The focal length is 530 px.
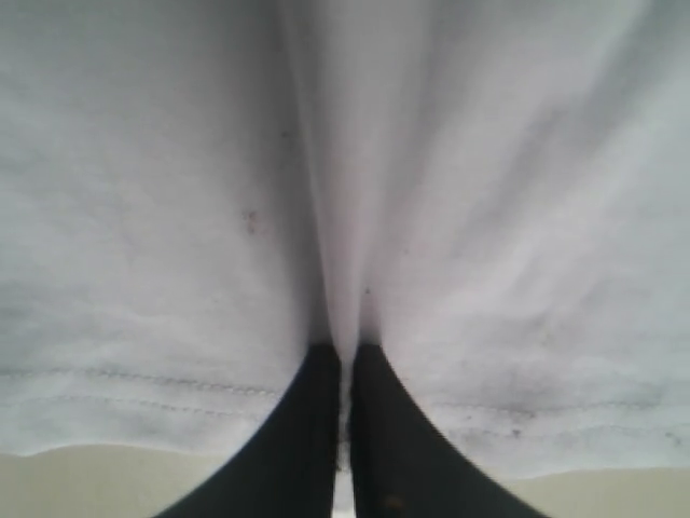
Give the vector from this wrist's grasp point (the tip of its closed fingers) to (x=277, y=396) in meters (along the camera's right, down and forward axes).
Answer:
(-0.015, 0.005, 0.005)

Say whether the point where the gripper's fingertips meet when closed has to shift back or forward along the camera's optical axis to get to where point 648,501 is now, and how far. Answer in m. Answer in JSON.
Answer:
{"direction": "forward", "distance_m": 0.021}

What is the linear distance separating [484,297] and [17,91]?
0.098m

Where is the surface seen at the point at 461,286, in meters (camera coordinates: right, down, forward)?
(0.025, 0.010, 0.113)

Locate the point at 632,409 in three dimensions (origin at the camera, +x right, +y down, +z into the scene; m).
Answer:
(0.070, 0.041, 0.129)

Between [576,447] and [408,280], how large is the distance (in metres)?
0.064

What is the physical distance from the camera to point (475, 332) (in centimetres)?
12.0

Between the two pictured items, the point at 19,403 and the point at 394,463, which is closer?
the point at 394,463

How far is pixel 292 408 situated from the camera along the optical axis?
88mm

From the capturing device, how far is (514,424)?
0.130m

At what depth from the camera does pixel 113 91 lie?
0.094 meters

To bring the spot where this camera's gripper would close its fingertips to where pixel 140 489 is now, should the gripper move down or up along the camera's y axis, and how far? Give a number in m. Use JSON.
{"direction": "down", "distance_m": 0.030}

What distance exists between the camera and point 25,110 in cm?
9.5

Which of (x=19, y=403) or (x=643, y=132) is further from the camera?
(x=19, y=403)

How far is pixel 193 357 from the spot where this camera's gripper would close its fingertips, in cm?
3.4

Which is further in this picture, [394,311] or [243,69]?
[394,311]

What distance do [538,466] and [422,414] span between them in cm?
6.3

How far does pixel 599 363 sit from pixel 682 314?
0.020 meters

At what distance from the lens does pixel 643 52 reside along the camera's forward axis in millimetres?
93

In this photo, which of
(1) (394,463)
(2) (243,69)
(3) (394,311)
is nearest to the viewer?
(1) (394,463)

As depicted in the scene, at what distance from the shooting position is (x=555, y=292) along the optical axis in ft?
0.382

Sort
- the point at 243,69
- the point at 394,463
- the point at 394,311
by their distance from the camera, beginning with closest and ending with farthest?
the point at 394,463 → the point at 243,69 → the point at 394,311

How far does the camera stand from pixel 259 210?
0.344 feet

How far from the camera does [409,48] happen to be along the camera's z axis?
9.2cm

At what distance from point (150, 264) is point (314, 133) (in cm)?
4.5

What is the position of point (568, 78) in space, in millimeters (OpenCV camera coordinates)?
(40, -29, 96)

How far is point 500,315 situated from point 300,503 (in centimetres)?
7.0
